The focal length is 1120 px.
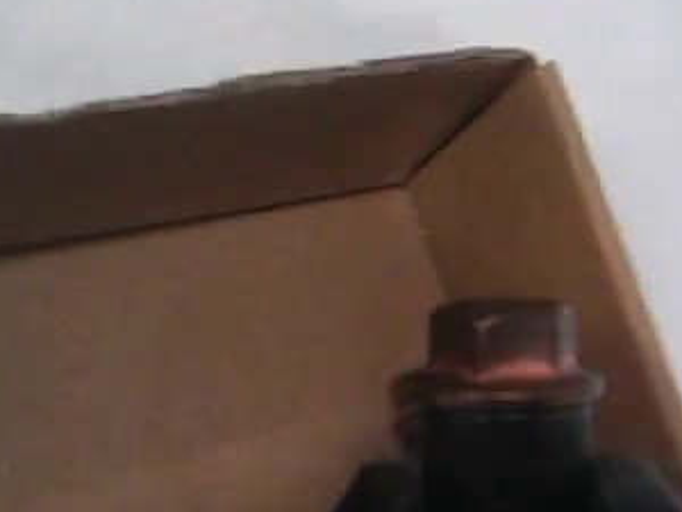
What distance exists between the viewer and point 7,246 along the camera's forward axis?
0.616ft

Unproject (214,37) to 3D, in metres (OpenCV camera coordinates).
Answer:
(-0.023, -0.041, 0.213)

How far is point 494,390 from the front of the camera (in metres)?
0.107

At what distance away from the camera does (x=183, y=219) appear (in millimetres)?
200

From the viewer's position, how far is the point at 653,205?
0.231 m

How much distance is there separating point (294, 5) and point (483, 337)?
12.7 cm

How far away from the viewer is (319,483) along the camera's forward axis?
195 millimetres

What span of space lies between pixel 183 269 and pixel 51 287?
21 mm

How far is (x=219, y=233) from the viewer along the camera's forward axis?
202mm

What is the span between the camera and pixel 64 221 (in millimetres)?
185

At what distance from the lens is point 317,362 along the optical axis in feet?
0.659

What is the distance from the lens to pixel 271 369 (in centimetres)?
19.8

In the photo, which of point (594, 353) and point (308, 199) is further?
point (308, 199)

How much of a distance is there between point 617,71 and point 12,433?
0.140 meters

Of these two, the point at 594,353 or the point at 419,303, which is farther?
the point at 419,303

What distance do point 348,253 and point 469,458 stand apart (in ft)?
0.344

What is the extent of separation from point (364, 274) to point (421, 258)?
1.2 cm

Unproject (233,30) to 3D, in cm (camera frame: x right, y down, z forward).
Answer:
(-2.0, -4.2, 21.4)

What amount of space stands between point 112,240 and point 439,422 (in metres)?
0.102

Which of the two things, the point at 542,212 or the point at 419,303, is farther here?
the point at 419,303

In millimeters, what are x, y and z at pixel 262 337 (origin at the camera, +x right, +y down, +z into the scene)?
(-13, 14, 199)
